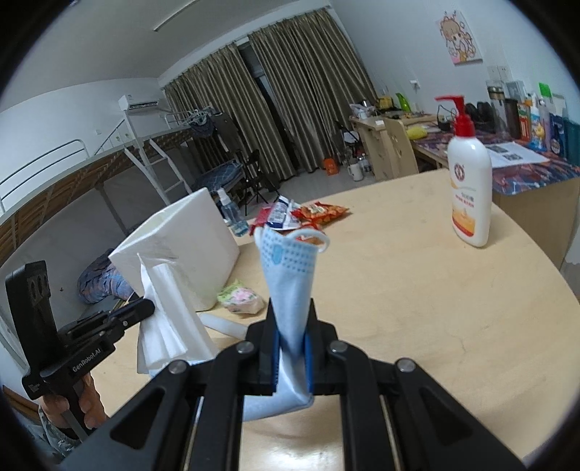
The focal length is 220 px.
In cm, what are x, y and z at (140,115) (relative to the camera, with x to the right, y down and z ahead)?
(-238.9, -209.8, 248.6)

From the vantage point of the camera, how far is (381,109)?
2085 mm

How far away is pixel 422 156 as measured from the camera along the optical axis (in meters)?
0.708

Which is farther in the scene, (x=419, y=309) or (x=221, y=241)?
(x=221, y=241)

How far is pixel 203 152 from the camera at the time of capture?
3568mm

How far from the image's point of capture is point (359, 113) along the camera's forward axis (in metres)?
2.099

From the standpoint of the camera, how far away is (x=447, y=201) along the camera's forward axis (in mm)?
335

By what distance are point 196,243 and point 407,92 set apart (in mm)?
2288

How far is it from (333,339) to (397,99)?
2.733 meters

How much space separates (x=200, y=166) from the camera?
3726 millimetres

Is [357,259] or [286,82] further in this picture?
[286,82]

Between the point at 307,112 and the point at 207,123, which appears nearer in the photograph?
the point at 207,123

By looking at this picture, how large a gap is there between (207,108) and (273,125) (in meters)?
1.120

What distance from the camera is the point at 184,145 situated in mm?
3467

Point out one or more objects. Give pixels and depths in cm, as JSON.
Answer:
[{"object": "blue face mask", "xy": [291, 275], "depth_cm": 8.7}, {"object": "green-pink tissue pack", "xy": [241, 299], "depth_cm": 29.3}, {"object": "round wooden table", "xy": [417, 308], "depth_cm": 20.7}, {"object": "white mask", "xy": [163, 308], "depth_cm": 18.7}, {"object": "foam box", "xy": [188, 246], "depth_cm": 32.1}, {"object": "lotion pump bottle", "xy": [469, 181], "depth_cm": 18.9}]

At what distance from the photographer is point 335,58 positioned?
2.392m

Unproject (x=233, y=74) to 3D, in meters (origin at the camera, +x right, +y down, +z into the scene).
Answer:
(-0.903, -2.793, 2.713)

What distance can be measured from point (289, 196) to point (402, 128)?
235.0 centimetres
